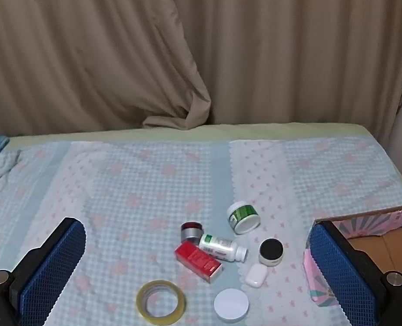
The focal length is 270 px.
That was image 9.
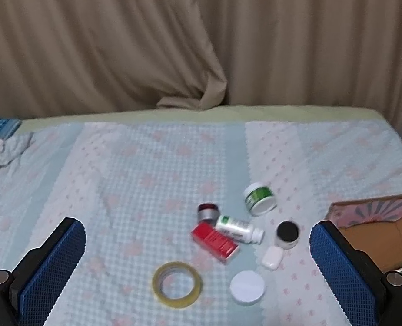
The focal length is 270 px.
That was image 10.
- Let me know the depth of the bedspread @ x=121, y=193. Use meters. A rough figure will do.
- 0.78 metres
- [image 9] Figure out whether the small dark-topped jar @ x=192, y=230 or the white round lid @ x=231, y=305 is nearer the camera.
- the white round lid
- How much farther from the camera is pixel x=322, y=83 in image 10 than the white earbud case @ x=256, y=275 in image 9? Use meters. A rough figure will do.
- 0.38 metres
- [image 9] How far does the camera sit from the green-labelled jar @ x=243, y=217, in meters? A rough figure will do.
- 0.66 metres
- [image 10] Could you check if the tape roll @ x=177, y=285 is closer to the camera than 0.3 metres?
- no
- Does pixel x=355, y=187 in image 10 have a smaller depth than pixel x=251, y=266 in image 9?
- no
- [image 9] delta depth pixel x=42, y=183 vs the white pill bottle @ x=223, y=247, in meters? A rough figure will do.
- 0.26 metres
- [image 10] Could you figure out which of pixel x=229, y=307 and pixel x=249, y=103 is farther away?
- pixel x=249, y=103
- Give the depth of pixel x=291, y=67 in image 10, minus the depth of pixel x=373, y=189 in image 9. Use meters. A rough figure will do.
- 0.15 metres
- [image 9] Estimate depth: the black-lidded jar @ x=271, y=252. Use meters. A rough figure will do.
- 0.60 metres
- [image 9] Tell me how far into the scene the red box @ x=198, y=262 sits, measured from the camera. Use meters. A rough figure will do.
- 0.59 metres
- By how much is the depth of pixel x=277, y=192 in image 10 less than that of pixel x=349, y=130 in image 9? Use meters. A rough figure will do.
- 0.26 metres
